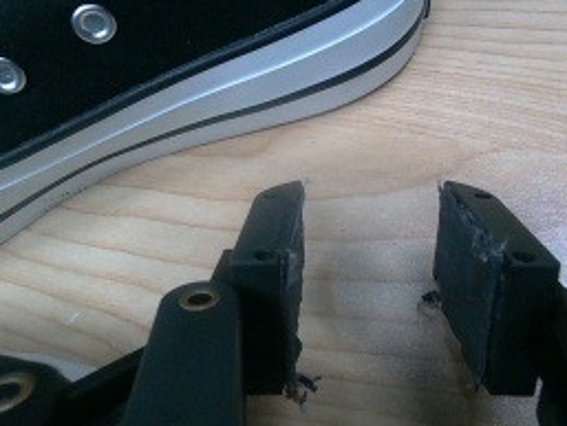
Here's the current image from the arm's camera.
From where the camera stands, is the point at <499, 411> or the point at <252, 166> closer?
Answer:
the point at <499, 411>
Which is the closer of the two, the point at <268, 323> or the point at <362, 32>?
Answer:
the point at <268, 323>
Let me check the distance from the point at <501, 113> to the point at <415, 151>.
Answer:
1.1 inches
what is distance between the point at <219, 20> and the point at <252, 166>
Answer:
1.7 inches
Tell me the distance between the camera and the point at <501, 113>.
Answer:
5.0 inches
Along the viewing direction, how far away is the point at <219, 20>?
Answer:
4.3 inches
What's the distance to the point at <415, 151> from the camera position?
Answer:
5.1 inches
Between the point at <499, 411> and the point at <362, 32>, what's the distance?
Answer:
3.6 inches
